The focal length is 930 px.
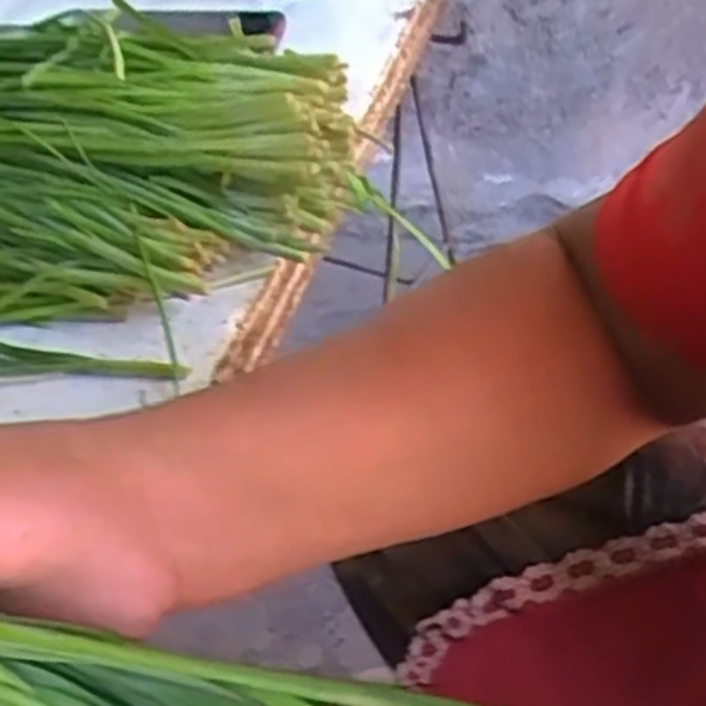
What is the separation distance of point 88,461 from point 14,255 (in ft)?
0.957

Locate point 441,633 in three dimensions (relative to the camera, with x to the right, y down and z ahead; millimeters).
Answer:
(40, 127, 406)

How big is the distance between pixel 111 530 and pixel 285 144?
299 millimetres

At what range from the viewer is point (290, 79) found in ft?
1.708

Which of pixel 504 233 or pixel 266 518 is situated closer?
pixel 266 518

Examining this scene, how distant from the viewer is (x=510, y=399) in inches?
12.33

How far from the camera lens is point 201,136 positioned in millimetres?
513

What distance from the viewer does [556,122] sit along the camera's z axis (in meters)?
1.227

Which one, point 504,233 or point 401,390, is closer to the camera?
point 401,390

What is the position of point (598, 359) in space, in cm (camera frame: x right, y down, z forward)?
(8.9, 0.3, 33.0)

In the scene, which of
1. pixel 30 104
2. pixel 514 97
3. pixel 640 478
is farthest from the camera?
pixel 514 97

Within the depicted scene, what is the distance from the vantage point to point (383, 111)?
70.3cm

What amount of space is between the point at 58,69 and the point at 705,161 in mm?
380

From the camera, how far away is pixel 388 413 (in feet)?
0.970

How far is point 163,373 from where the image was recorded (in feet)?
1.519

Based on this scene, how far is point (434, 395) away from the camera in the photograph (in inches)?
11.95

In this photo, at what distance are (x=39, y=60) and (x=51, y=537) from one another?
38.7 cm

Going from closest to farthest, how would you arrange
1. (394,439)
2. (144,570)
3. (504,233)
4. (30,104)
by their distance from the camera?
(144,570)
(394,439)
(30,104)
(504,233)

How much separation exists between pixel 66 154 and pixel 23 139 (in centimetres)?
2.7

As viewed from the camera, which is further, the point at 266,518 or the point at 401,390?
the point at 401,390

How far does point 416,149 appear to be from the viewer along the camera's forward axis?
4.123ft

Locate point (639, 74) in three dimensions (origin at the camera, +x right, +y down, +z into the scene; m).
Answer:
(0.354, -0.338, 1.159)

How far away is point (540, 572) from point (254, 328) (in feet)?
0.676
